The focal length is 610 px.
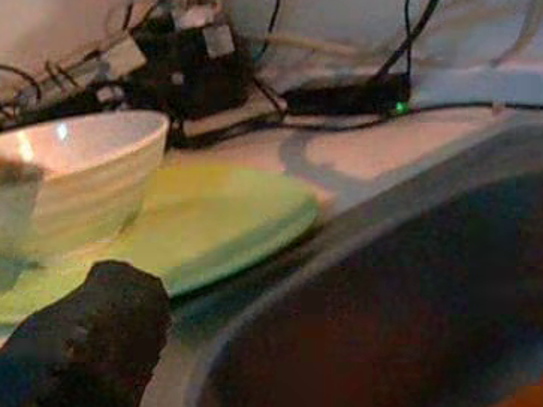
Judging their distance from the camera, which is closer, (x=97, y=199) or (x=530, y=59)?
(x=97, y=199)

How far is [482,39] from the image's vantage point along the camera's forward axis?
0.519m

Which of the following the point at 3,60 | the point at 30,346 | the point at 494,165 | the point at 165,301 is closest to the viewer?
the point at 30,346

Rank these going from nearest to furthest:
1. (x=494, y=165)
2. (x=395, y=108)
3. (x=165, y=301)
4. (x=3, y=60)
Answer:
(x=165, y=301)
(x=494, y=165)
(x=395, y=108)
(x=3, y=60)

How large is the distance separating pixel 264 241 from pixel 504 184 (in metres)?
0.169

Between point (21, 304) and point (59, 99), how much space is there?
0.344m

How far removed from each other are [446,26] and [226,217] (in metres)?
0.289

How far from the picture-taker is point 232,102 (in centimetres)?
76.7

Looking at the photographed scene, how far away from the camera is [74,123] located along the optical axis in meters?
0.442

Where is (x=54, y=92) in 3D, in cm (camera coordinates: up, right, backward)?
(15.1, -29.4, -84.5)

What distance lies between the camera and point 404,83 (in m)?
0.571

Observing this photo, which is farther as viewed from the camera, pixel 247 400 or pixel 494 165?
pixel 494 165

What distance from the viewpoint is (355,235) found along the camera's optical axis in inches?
13.54

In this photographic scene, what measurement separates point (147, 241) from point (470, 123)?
28.2 cm

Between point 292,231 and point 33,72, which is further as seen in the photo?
point 33,72

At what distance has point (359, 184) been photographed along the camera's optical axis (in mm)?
419

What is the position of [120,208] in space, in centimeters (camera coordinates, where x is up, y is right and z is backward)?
(-0.3, -9.1, -36.7)

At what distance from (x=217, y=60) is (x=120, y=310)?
0.696 metres

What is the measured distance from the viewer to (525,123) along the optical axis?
455 mm

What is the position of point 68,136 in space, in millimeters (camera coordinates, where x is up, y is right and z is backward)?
(47, -143, -437)

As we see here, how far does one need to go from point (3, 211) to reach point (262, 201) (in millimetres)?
160

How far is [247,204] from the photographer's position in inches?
16.41

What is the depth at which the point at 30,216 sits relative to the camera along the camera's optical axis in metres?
0.335
